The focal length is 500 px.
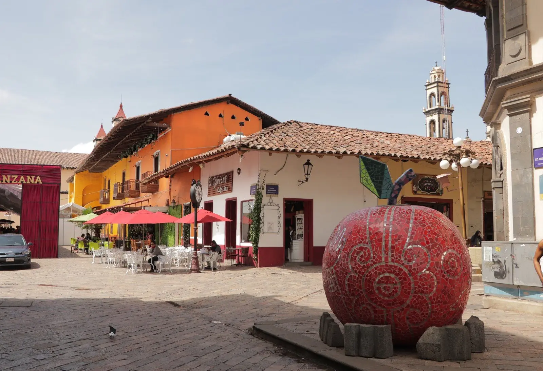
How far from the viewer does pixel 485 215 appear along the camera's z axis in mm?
21297

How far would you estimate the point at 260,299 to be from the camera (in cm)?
1022

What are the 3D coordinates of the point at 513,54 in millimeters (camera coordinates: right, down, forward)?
(4646, -2510, 9648)

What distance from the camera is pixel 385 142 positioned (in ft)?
65.6

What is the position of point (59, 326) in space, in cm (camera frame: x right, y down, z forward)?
(-309, 206, 734)

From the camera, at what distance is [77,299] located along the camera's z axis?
10312mm

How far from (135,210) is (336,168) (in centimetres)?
1446

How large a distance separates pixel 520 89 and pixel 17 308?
1016cm

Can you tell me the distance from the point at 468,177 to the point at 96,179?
3390 cm

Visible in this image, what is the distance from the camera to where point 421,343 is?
484 centimetres

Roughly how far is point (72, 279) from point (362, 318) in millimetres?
11668

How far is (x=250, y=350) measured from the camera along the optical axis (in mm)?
5844

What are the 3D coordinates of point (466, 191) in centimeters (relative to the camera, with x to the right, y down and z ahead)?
(814, 26, 2098)

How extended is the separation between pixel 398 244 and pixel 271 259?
12250 millimetres

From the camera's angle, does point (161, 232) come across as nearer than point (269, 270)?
No

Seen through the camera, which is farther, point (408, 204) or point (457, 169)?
point (457, 169)

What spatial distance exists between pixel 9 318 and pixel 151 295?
3.46 meters

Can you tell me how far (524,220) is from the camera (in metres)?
9.48

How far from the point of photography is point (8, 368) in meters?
5.05

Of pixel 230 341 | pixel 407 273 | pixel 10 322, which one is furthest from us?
pixel 10 322

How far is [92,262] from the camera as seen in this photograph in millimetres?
21109

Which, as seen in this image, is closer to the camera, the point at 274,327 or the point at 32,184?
the point at 274,327

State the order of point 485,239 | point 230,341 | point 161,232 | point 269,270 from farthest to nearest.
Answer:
point 161,232
point 485,239
point 269,270
point 230,341
